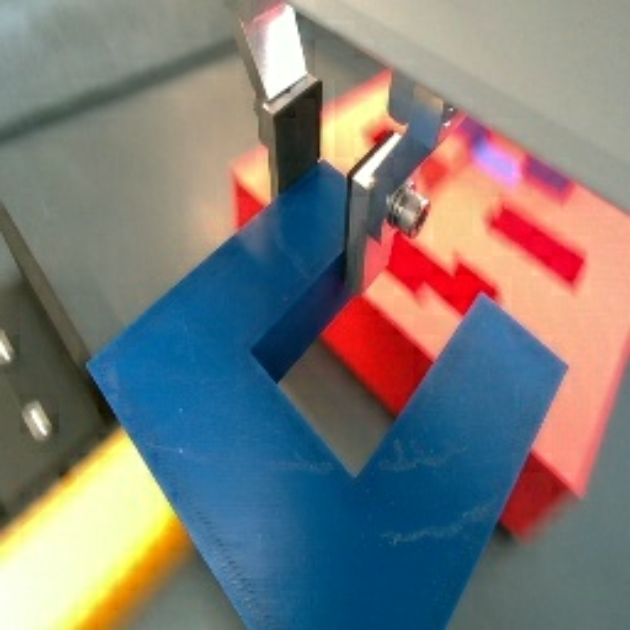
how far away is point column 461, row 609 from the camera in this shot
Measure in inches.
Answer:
About 7.3 in.
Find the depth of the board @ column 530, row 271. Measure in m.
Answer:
About 0.231 m.
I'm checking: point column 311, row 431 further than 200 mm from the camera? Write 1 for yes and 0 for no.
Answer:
0
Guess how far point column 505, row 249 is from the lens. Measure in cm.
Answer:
About 23.9 cm.
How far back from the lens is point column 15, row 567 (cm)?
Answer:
About 14.5 cm.
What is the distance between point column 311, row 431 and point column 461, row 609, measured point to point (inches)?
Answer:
About 5.3 in.
